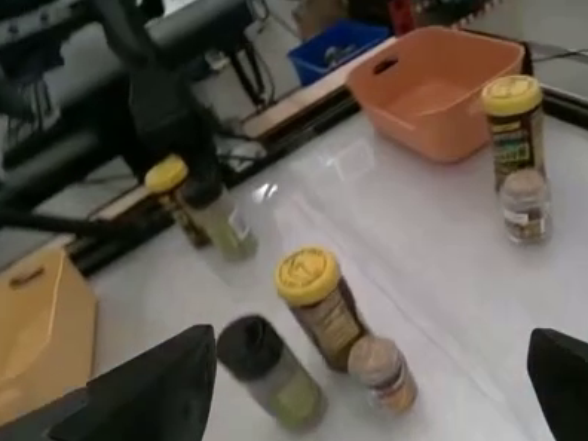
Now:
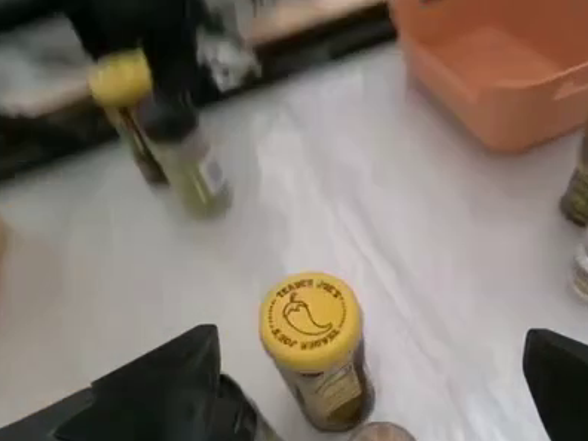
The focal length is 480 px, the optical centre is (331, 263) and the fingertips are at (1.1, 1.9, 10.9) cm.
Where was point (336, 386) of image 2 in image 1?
[337, 323]
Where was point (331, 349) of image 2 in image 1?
[319, 283]
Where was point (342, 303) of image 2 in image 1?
[323, 257]
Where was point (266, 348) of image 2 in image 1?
[280, 294]
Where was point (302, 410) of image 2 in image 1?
[321, 353]
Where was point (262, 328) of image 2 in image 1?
[276, 284]
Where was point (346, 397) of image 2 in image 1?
[348, 335]
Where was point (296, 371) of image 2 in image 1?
[300, 306]
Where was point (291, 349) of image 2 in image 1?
[295, 289]
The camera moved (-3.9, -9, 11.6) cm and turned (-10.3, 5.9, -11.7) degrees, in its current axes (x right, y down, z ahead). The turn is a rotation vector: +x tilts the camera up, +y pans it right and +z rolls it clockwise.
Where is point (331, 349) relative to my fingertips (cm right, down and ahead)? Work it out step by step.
In image 1: (319, 283)
Lens distortion: small
Without the rotation = (319, 283) rotated by (10.3, -5.9, 11.7) degrees = (274, 189)
Shift in y = 189 − 349 = -160 px
Pixels from centre = 189 − 263 = -74 px
Depth = (focal length × move down − pixels from centre × move ahead) ÷ shift = (480 × (-9) − (-74) × 11.6) ÷ (-160) = (-4320 − (-858.4)) ÷ (-160) = -3461.6 ÷ (-160) = 21.6 cm
Right of the camera = (x − centre x) × depth ÷ focal length = (331 − 331) × 21.6 ÷ 480 = 0.0 cm
Down from the camera = (y − centre y) × depth ÷ focal length = (349 − 263) × 21.6 ÷ 480 = 3.9 cm
From the fingertips = (right, down, depth) − fingertips = (0.0, 3.9, 21.6) − (1.1, 1.9, 10.9) = (-1.1, 2.0, 10.7) cm
Would closing now pinch that exact spot? no
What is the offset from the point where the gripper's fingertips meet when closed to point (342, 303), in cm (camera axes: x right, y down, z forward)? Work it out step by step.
In image 1: (323, 257)
Lens distortion: small
Without the rotation = (323, 257) rotated by (10.3, -5.9, 11.7) degrees = (283, 163)
Shift in y = 163 − 303 = -140 px
Pixels from centre = 163 − 263 = -100 px
Depth = (focal length × move down − pixels from centre × move ahead) ÷ shift = (480 × (-9) − (-100) × 11.6) ÷ (-140) = (-4320 − (-1160)) ÷ (-140) = -3160 ÷ (-140) = 22.6 cm
Right of the camera = (x − centre x) × depth ÷ focal length = (342 − 331) × 22.6 ÷ 480 = 0.5 cm
Down from the camera = (y − centre y) × depth ÷ focal length = (303 − 263) × 22.6 ÷ 480 = 1.9 cm
From the fingertips = (right, down, depth) − fingertips = (0.5, 1.9, 22.6) − (1.1, 1.9, 10.9) = (-0.6, 0.0, 11.7) cm
Would closing now pinch that exact spot? no
